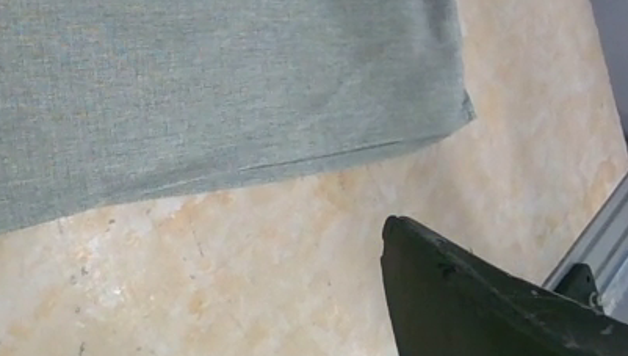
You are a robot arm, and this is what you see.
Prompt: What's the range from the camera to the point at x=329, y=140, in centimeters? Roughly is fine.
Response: 44 centimeters

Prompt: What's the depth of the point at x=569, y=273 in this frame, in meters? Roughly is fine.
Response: 0.67 meters

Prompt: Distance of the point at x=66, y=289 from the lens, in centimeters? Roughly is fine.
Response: 32 centimeters

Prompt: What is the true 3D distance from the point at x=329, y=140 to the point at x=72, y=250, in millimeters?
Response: 188 millimeters

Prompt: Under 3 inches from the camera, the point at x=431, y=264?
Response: no

